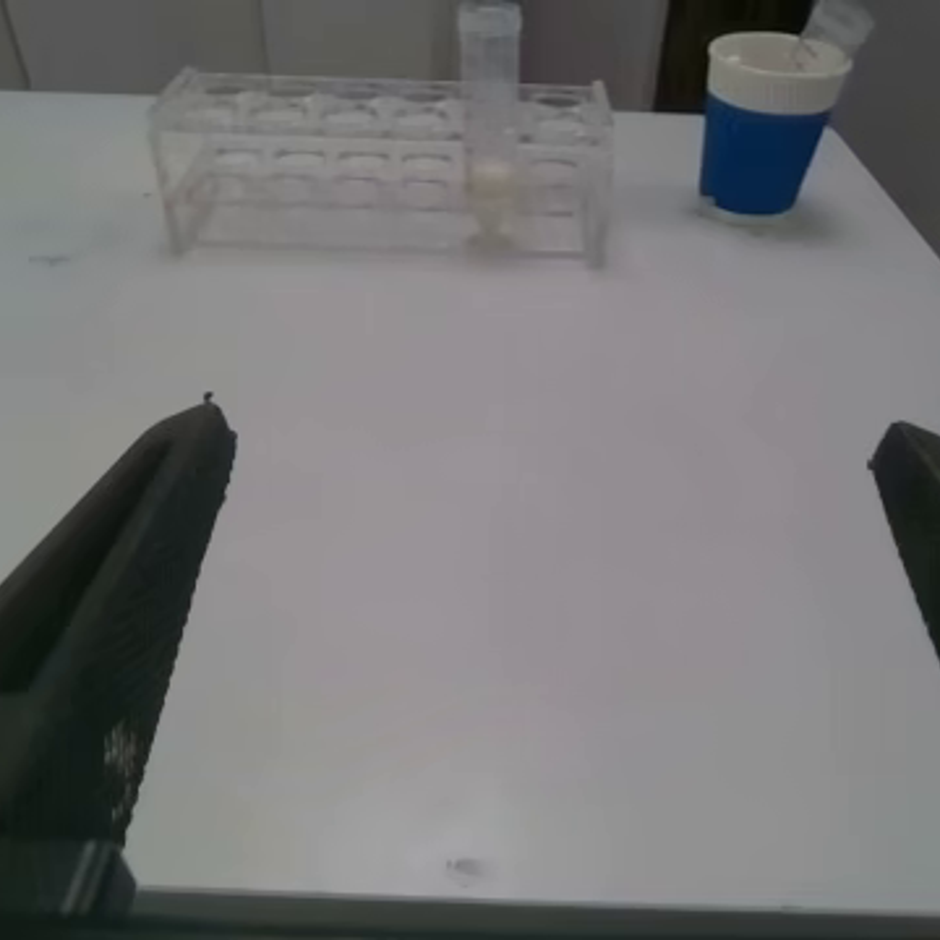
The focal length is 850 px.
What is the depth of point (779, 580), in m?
0.297
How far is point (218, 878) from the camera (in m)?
0.215
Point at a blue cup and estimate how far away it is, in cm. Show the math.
Pixel: (776, 69)
Endpoints: (707, 122), (821, 133)
Span in pixels = sqrt((821 - 707)^2 + (133 - 122)^2) = 115 px
Actual span ≈ 6.3 cm
Distance = focal length * actual span / span in pixels = 850 * 6.3 / 115 = 46.6 cm
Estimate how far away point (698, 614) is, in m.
0.285
